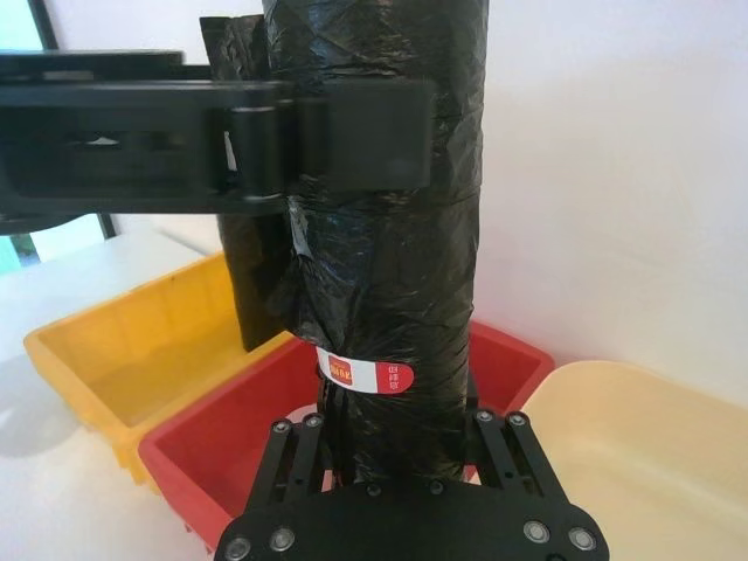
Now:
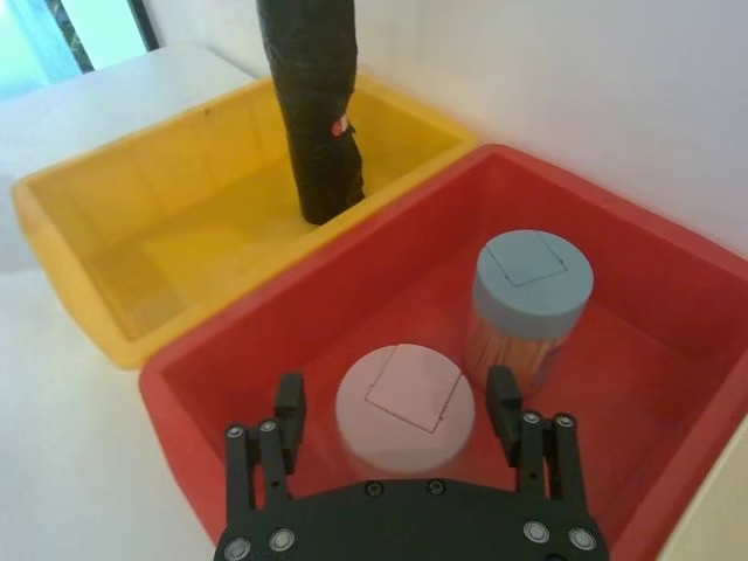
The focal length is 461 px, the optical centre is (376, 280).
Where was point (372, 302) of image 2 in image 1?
[299, 401]
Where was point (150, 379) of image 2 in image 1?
[148, 449]
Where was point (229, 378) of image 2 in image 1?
[199, 455]
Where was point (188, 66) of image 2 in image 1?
[145, 248]
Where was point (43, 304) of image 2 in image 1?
[25, 434]
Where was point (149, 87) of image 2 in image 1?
[112, 264]
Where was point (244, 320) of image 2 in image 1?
[212, 408]
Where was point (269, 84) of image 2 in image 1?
[218, 259]
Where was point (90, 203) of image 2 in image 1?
[78, 349]
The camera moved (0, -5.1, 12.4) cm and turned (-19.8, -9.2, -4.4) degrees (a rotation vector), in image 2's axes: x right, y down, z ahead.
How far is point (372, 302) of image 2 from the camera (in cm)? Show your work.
In image 1: (299, 401)
Lens distortion: small
Without the rotation = (299, 401) rotated by (19.8, 9.2, 4.4) degrees = (373, 235)
Shift in y = 235 − 302 = -67 px
Pixels from centre = 235 − 280 = -45 px
Depth = (focal length × move down − pixels from centre × move ahead) / shift = (461 × (-5.1) − (-45) × 12.4) / (-67) = (-2351.1 − (-558)) / (-67) = -1793.1 / (-67) = 26.8 cm
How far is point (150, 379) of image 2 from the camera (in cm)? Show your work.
In image 1: (148, 449)
Lens distortion: small
Without the rotation = (148, 449) rotated by (19.8, 9.2, 4.4) degrees = (239, 265)
Shift in y = 265 − 379 = -114 px
Pixels from centre = 265 − 280 = -15 px
Depth = (focal length × move down − pixels from centre × move ahead) / shift = (461 × (-5.1) − (-15) × 12.4) / (-114) = (-2351.1 − (-186)) / (-114) = -2165.1 / (-114) = 19.0 cm
